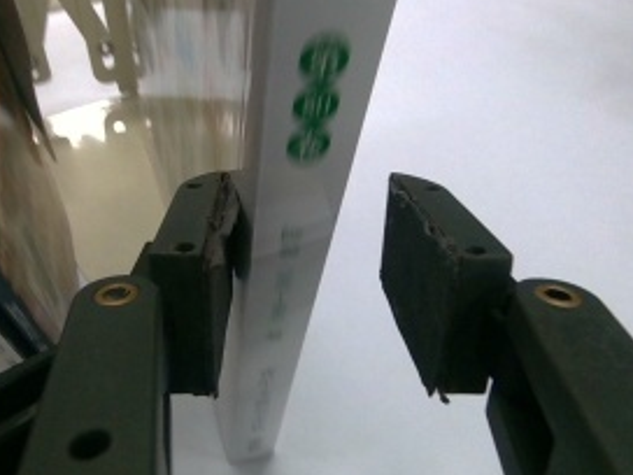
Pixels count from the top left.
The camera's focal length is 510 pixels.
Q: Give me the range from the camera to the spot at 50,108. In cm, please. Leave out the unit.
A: 30.3
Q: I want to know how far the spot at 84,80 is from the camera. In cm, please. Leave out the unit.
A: 32.6
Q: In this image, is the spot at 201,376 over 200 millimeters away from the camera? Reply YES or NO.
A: NO
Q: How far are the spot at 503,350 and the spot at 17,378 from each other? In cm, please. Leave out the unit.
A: 6.8
